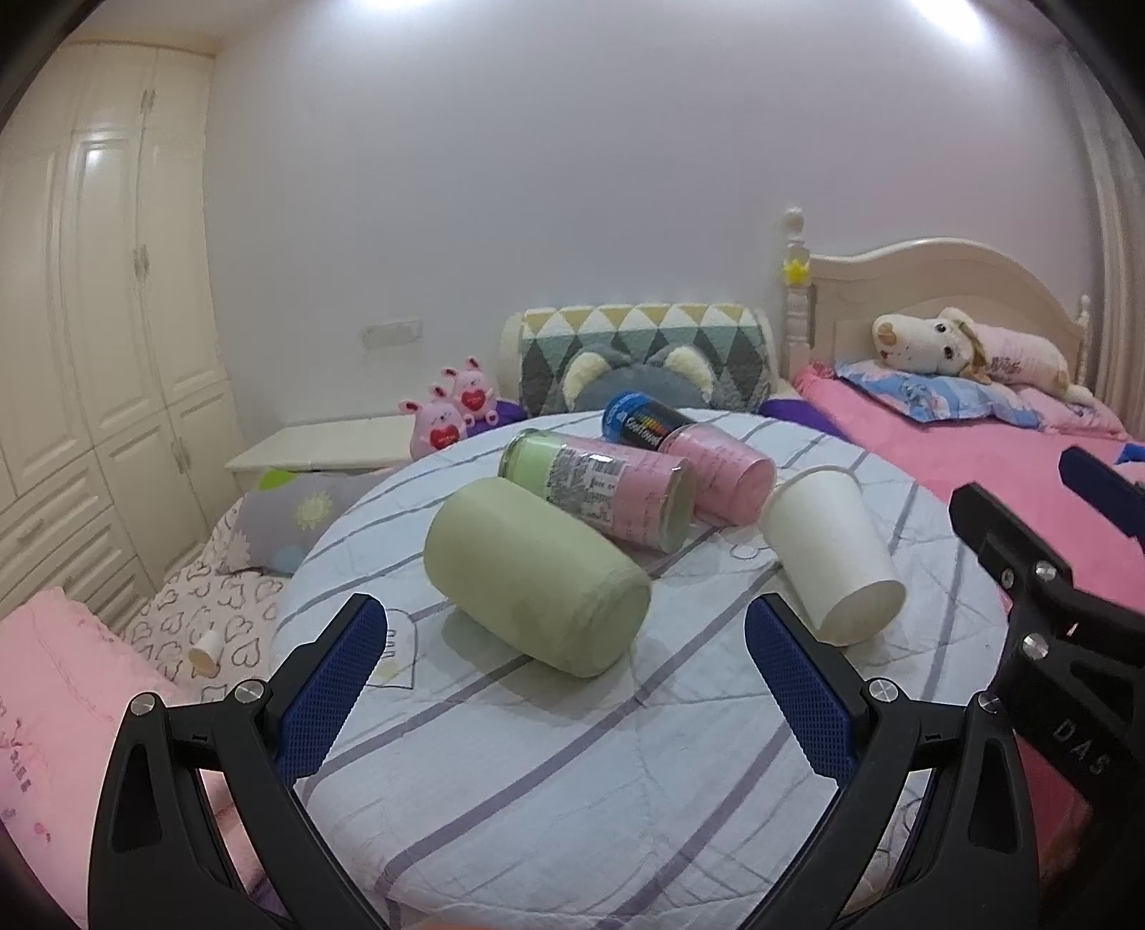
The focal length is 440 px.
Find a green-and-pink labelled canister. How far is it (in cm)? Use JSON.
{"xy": [598, 487], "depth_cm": 27.9}
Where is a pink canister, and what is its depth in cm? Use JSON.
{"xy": [716, 473], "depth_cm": 29.9}
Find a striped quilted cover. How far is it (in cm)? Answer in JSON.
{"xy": [573, 752], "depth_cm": 16.2}
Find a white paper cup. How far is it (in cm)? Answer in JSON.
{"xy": [831, 555], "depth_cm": 18.8}
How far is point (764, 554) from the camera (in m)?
0.276
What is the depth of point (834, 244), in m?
1.023
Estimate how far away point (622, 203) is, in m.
1.093
